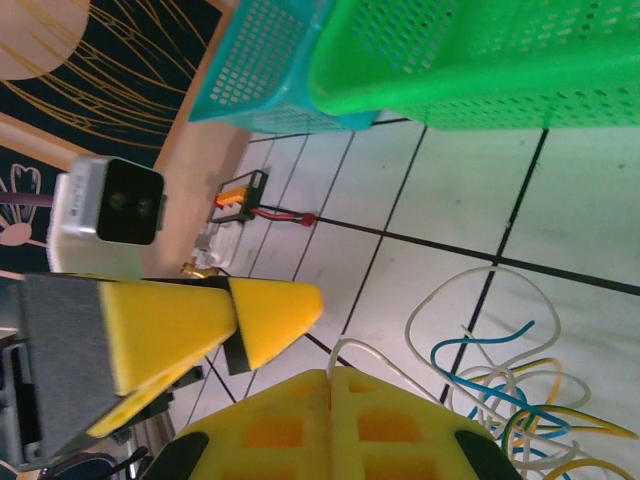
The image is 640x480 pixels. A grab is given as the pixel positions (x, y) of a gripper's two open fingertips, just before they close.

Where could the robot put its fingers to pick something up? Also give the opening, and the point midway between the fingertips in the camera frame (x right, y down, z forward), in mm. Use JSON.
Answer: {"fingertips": [[278, 232], [287, 208]], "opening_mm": 29, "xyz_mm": [-41, -27, 440]}

